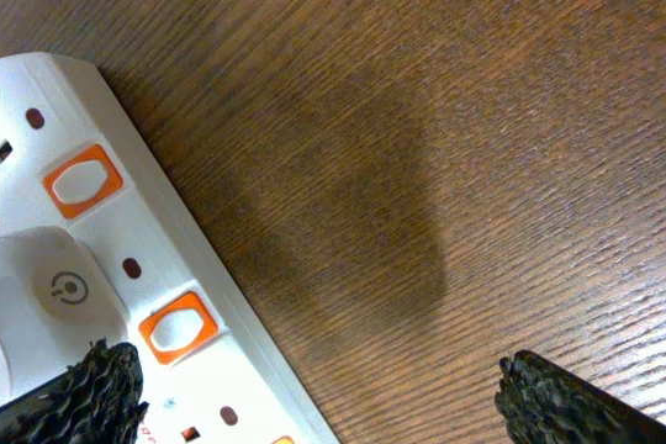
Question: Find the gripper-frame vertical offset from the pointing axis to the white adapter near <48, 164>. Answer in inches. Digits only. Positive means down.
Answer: -1.4

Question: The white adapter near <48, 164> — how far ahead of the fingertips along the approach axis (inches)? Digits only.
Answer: 1.9

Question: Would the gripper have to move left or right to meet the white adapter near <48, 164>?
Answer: left

